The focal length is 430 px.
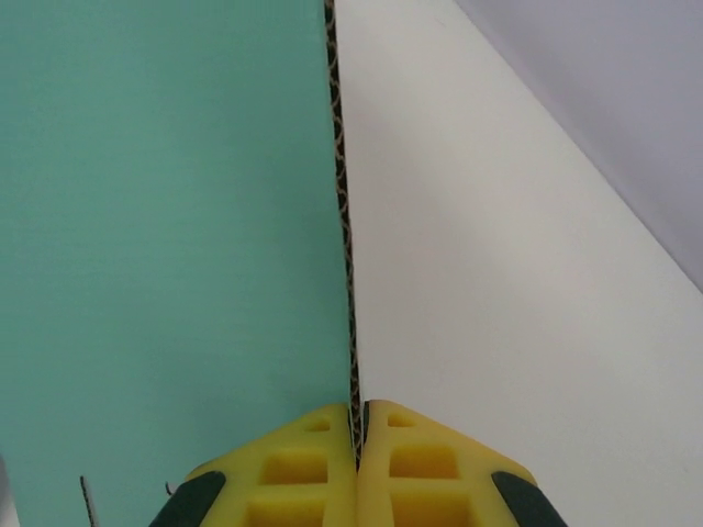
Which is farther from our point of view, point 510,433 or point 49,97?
point 510,433

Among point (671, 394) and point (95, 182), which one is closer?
point (95, 182)

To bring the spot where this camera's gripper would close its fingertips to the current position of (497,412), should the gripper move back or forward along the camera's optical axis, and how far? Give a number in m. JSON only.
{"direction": "forward", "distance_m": 0.178}

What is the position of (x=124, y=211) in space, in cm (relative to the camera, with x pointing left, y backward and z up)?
(4.8, -9.0, 1.1)

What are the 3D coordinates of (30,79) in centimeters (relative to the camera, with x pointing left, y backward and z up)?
(6.8, -8.9, 3.8)

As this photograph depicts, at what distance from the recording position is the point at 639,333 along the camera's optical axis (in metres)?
0.355

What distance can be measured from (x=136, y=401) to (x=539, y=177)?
36.9 centimetres

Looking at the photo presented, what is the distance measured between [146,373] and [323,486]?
57 millimetres

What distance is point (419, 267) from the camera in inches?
11.40

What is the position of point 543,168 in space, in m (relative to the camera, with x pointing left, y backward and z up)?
(-0.171, -0.386, 0.085)

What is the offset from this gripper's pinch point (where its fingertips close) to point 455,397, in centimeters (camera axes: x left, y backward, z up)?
(-6.1, -16.9, -4.8)

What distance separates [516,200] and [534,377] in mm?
145

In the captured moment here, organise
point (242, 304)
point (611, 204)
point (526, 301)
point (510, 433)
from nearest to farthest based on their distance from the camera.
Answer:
point (242, 304), point (510, 433), point (526, 301), point (611, 204)

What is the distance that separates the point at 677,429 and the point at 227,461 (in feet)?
1.280

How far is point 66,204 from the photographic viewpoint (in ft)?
0.306

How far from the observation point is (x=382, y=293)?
0.271 meters

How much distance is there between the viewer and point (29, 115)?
0.297ft

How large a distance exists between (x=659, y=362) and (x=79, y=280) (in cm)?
41.3

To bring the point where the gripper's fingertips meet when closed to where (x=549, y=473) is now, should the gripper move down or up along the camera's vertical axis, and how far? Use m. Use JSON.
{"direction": "down", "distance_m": 0.098}

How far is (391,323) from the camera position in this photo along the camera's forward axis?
0.265 meters

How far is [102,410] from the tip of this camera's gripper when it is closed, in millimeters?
63

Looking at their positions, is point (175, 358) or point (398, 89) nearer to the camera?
point (175, 358)

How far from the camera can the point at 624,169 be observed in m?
0.420

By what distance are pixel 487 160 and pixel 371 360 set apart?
0.676ft

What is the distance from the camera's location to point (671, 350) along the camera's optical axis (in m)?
0.363

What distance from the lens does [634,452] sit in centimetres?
30.4

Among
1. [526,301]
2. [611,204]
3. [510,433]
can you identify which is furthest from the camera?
[611,204]
